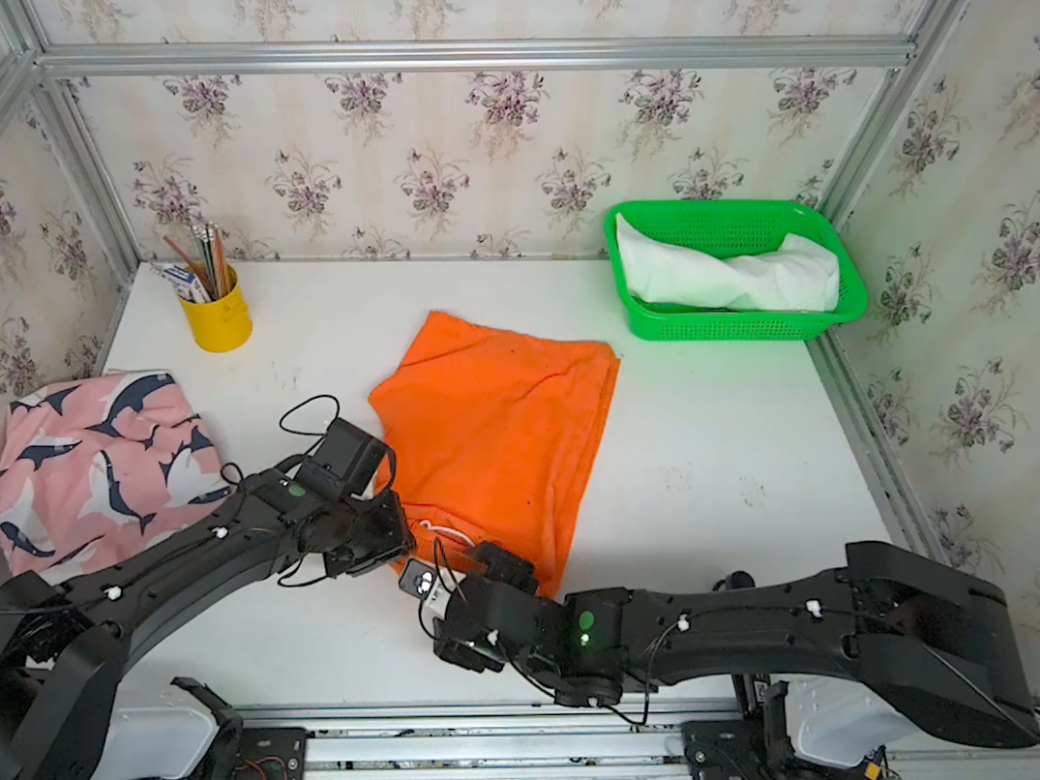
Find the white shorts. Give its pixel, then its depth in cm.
(795, 272), 109.7 cm
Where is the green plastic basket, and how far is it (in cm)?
(726, 232), 122.8 cm
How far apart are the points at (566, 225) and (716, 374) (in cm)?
35.3
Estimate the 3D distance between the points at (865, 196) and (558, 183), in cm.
48.7
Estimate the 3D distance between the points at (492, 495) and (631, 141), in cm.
59.2
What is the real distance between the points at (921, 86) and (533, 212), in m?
0.579
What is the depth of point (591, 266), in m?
1.253
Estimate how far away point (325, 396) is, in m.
0.749
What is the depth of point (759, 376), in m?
1.084
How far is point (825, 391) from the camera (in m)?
1.068
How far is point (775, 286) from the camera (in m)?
1.094
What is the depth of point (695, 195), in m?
1.190
